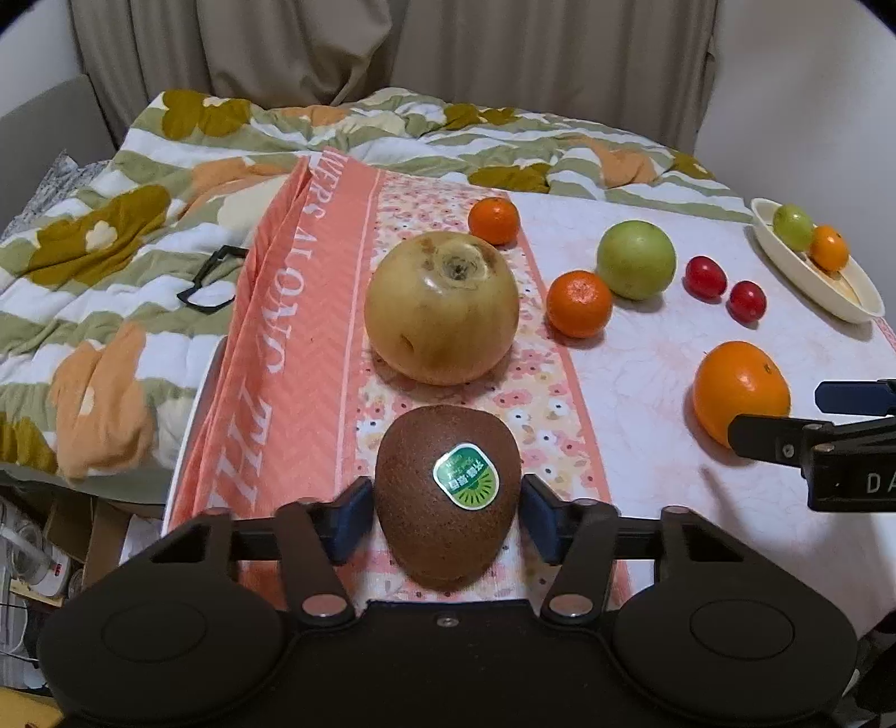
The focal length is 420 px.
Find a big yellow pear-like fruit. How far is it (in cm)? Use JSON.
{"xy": [442, 308], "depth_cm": 16.2}
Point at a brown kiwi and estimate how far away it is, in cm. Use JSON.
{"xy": [425, 448], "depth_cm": 13.0}
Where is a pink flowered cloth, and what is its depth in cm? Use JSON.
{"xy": [313, 348], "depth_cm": 21.0}
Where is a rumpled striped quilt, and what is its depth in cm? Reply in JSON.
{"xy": [139, 252], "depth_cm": 57.8}
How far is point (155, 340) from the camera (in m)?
0.445
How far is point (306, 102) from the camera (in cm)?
102.9
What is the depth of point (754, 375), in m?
0.160
